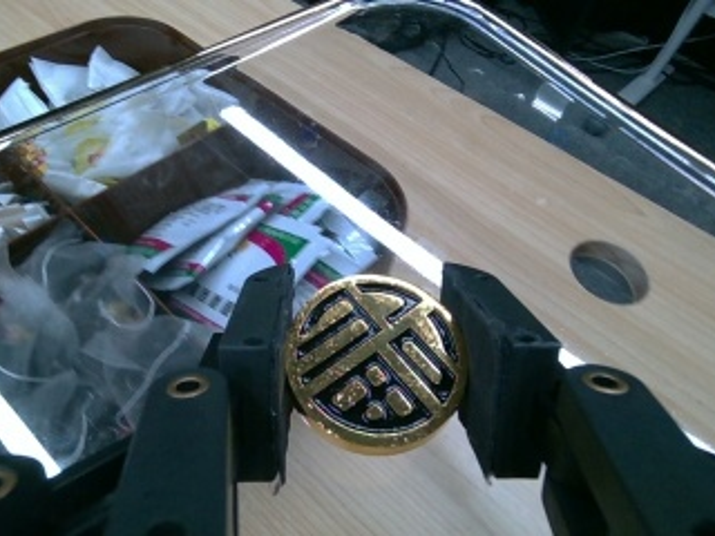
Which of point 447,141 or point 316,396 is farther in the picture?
point 447,141

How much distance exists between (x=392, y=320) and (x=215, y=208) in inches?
7.36

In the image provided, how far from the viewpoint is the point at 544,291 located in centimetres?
30.0

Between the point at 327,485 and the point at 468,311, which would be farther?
the point at 327,485

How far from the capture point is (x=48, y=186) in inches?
9.20

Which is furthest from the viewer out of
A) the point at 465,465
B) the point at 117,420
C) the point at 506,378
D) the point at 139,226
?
the point at 139,226

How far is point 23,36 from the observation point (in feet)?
1.261

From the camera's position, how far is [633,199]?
1.182 ft

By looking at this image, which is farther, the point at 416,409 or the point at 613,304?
the point at 613,304

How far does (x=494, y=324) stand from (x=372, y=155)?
0.948ft

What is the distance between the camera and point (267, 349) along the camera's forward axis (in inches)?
2.81

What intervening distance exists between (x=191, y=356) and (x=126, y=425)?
0.112ft

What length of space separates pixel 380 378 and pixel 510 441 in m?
0.023

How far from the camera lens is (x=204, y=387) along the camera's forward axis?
0.067 meters

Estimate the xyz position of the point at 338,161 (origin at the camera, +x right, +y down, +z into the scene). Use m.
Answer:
(-0.011, -0.060, 0.272)

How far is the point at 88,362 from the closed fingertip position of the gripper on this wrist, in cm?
12.9

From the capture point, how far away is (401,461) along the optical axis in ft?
0.753

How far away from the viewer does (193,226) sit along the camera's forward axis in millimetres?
244

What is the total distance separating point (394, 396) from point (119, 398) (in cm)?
13.7

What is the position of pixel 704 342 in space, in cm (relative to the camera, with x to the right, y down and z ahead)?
(20.2, 4.4, 29.4)

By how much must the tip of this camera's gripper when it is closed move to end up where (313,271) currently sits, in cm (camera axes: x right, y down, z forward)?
(-2.3, -0.5, 11.6)

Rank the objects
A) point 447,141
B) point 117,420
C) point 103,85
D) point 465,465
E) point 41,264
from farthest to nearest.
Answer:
1. point 447,141
2. point 103,85
3. point 465,465
4. point 41,264
5. point 117,420

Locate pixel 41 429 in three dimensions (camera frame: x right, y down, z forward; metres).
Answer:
(-0.113, 0.058, 0.166)

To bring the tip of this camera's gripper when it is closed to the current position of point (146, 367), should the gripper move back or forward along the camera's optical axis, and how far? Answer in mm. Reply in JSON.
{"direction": "forward", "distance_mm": 70}

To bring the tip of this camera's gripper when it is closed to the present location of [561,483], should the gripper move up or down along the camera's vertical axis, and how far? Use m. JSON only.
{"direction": "down", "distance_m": 0.025}

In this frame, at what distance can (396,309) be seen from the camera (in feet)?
0.308

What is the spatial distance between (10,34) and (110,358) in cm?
36.0
